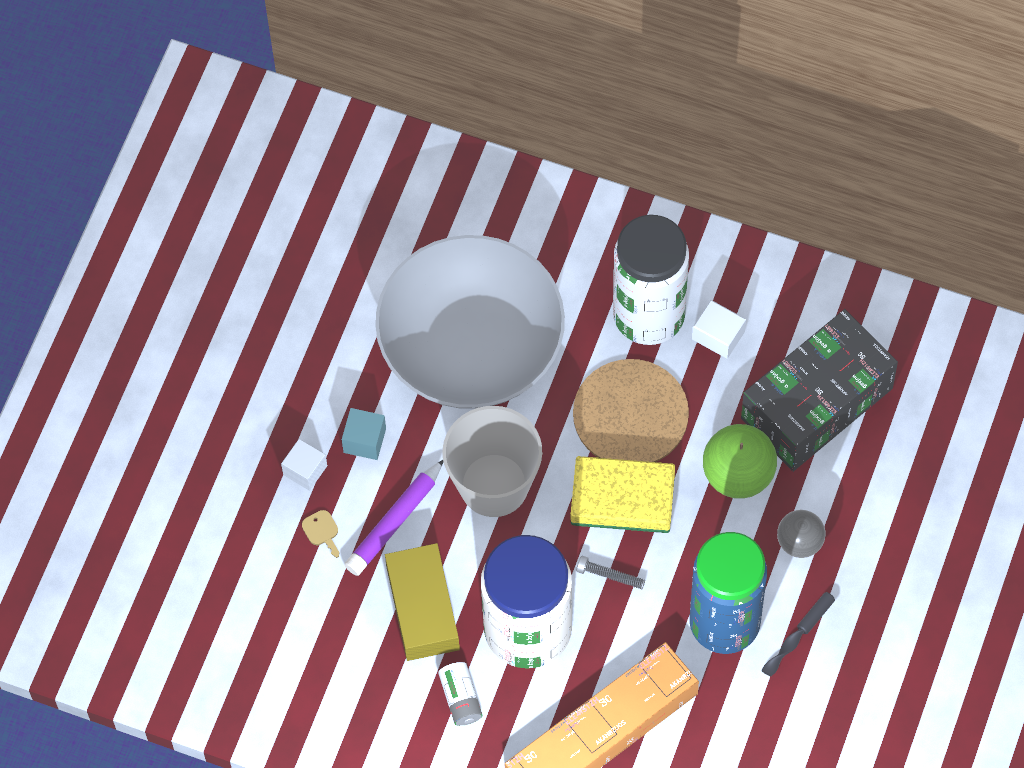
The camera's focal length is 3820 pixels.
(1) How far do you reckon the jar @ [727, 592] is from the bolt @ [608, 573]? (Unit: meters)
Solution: 0.18 metres.
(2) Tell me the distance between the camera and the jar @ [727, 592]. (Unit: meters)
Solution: 3.24 metres.
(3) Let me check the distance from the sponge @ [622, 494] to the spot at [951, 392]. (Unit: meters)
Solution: 0.32 metres.
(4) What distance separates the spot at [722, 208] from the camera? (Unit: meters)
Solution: 4.02 metres.
